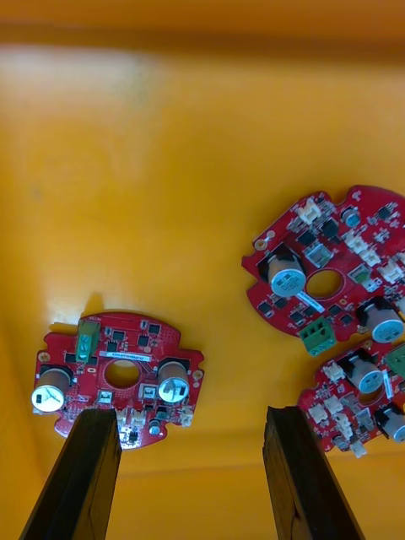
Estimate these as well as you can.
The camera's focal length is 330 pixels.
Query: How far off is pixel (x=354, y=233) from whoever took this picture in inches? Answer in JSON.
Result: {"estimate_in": 6}
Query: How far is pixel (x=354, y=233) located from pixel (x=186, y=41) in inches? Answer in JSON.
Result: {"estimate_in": 4}
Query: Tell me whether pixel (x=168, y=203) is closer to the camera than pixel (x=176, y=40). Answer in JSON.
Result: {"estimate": false}
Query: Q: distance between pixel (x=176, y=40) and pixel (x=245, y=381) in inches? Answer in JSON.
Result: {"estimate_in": 7}
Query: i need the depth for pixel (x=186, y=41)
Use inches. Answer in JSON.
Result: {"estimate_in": 5}
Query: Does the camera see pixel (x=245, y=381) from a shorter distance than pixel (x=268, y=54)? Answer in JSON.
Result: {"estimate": false}
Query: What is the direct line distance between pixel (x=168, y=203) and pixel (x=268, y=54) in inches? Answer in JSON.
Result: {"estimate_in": 3}
